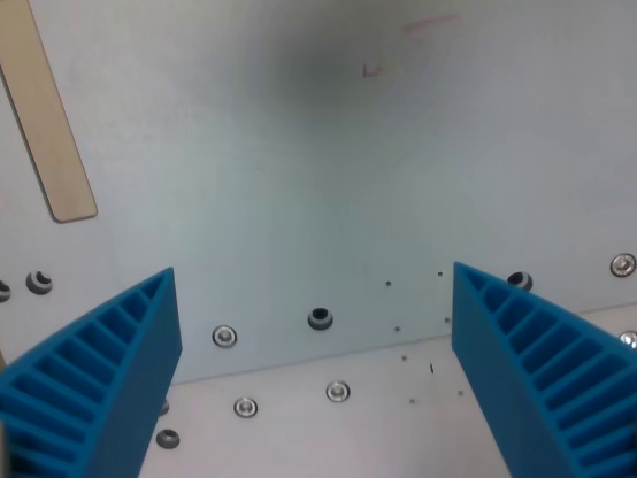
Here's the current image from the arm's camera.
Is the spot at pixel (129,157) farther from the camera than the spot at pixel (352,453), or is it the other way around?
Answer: The spot at pixel (352,453)
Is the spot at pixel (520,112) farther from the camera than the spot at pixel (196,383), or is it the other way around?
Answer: The spot at pixel (196,383)
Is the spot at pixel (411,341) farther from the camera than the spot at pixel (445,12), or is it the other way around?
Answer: The spot at pixel (411,341)
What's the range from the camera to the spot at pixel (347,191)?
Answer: 45.9 cm
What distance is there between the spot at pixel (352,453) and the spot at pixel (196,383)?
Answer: 13.0 cm
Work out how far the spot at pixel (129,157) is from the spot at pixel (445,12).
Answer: 21.6 cm
